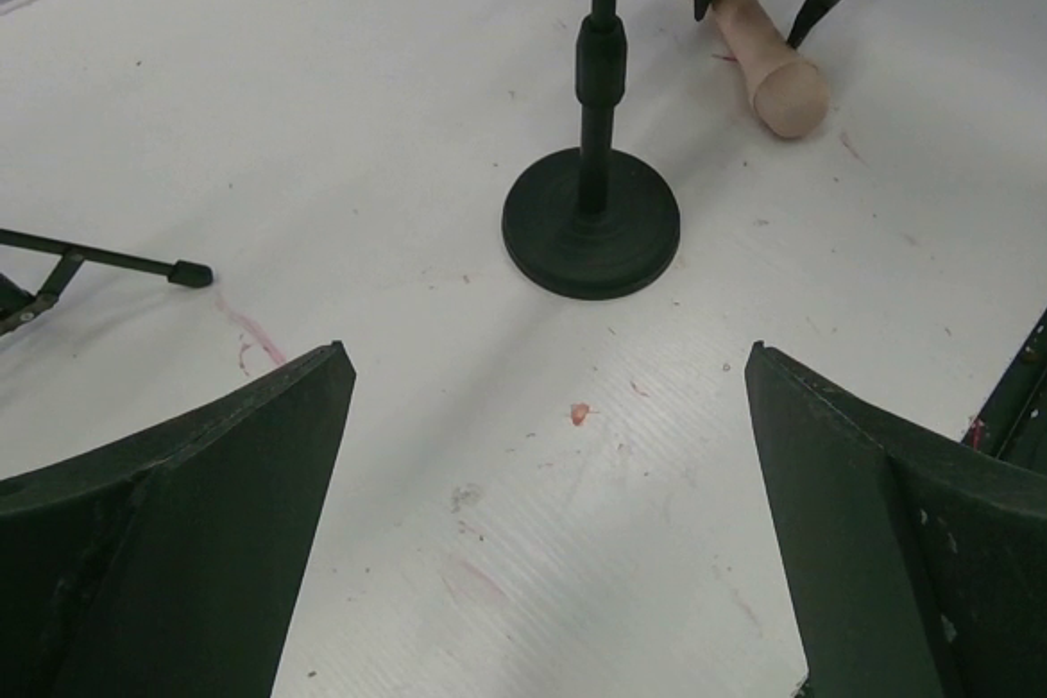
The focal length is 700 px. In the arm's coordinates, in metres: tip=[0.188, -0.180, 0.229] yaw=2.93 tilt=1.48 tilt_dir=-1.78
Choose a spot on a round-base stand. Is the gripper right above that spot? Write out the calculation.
Round-base stand: at (605, 255)
Where the gripper would land: (558, 580)
Offset right in the image ≈ 0.027 m
Offset up in the image ≈ 0.177 m
Image right, in the arm's axes = (cos(yaw), sin(yaw)) = (cos(2.93), sin(2.93)) = (-0.978, 0.210)
Image up, in the arm's axes = (-sin(yaw), cos(yaw)) = (-0.210, -0.978)
Move = offset right * image right + offset up * image up = 0.027 * (-0.978, 0.210) + 0.177 * (-0.210, -0.978) = (-0.064, -0.167) m
Goal = tip + move = (0.188, -0.180) + (-0.064, -0.167) = (0.124, -0.347) m
Length of the move = sqrt((-0.064)^2 + (-0.167)^2) = 0.179 m
Lined up (within 0.02 m)? 0.179 >= 0.02, so no
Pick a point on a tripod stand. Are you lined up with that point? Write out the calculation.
Tripod stand: at (22, 305)
Where the gripper would land: (558, 580)
Offset right in the image ≈ -0.287 m
Offset up in the image ≈ 0.129 m
Image right, in the arm's axes = (cos(yaw), sin(yaw)) = (cos(2.93), sin(2.93)) = (-0.978, 0.210)
Image up, in the arm's axes = (-sin(yaw), cos(yaw)) = (-0.210, -0.978)
Move = offset right * image right + offset up * image up = -0.287 * (-0.978, 0.210) + 0.129 * (-0.210, -0.978) = (0.254, -0.186) m
Goal = tip + move = (0.188, -0.180) + (0.254, -0.186) = (0.442, -0.366) m
Length of the move = sqrt(0.254^2 + (-0.186)^2) = 0.315 m
Lined up (within 0.02 m)? 0.315 >= 0.02, so no
